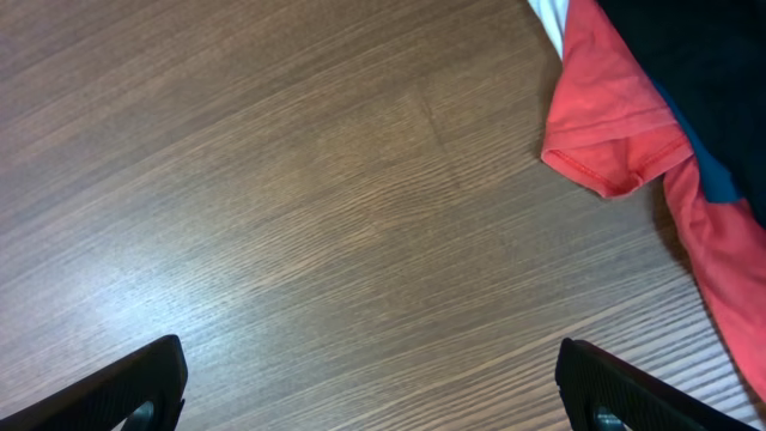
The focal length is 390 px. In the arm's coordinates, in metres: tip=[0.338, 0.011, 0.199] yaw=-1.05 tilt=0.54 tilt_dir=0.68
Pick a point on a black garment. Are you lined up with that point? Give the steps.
Black garment: at (695, 40)
Spot straight below the gripper: (406, 287)
Error right in the image ≈ 0.207 m
Error up in the image ≈ 0.179 m
Image right, in the arm's axes = (cos(yaw), sin(yaw)) = (cos(-1.05), sin(-1.05)) = (0.498, -0.867)
Image up, in the arm's axes = (-sin(yaw), cos(yaw)) = (0.867, 0.498)
Move = error right × image right + error up × image up = 0.207 × (0.498, -0.867) + 0.179 × (0.867, 0.498) = (0.258, -0.090) m
Goal = tip + move = (0.338, 0.011) + (0.258, -0.090) = (0.596, -0.079) m
Length of the move = √(0.258² + (-0.090)²) = 0.273 m
Lined up (within 0.02 m)? 0.273 ≥ 0.02, so no
